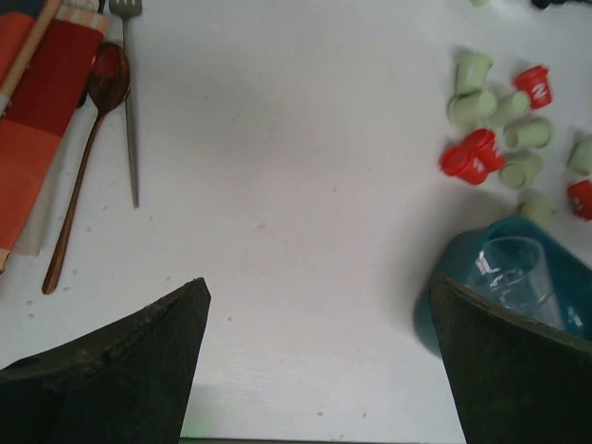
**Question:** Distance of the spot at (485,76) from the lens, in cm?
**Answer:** 40.7

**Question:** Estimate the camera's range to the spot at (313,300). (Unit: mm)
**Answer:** 361

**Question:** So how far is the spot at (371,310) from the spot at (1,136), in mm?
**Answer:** 350

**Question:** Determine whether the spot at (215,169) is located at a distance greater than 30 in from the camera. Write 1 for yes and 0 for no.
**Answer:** 0

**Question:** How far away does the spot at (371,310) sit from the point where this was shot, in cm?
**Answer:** 37.7

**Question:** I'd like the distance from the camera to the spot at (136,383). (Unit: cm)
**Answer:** 8.9

